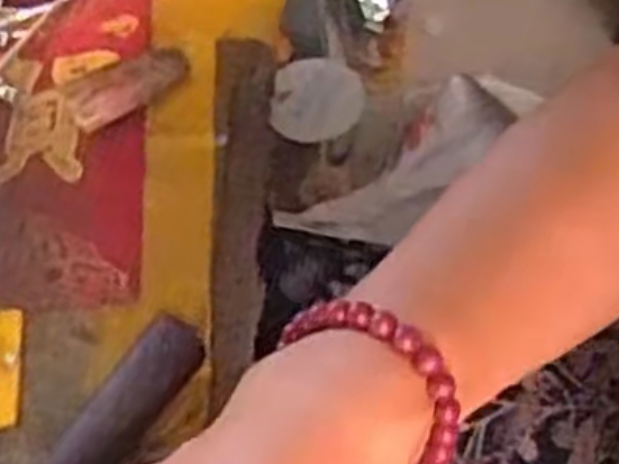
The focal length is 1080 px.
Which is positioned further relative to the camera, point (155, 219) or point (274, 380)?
point (155, 219)

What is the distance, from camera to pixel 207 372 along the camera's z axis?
37.1 cm

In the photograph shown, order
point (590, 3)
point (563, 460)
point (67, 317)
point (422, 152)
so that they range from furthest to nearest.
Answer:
point (590, 3) > point (422, 152) > point (563, 460) > point (67, 317)

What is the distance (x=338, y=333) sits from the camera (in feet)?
0.993

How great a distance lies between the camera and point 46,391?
0.377 meters

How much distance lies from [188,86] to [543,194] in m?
0.156

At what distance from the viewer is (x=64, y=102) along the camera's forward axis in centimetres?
43.5

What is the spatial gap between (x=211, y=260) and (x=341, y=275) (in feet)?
0.433

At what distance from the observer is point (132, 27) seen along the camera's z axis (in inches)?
18.14

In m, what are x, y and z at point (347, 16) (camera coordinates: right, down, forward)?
(0.039, -0.215, 1.089)

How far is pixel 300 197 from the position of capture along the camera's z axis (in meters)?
1.067

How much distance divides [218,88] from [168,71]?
0.067ft

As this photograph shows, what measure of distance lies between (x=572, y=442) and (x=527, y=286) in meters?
0.195

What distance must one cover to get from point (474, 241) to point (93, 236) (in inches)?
5.94

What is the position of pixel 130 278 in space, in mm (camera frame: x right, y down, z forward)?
(-65, 17, 402)

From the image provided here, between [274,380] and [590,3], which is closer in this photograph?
[274,380]

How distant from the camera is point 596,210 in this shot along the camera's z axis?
0.356 metres

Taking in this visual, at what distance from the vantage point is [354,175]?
107.3 cm

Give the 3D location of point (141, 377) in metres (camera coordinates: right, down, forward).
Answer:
(-0.055, 0.048, 0.361)

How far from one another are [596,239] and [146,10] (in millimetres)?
224

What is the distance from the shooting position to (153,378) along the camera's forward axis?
0.363m

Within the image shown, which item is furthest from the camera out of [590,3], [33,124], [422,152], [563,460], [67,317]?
[590,3]
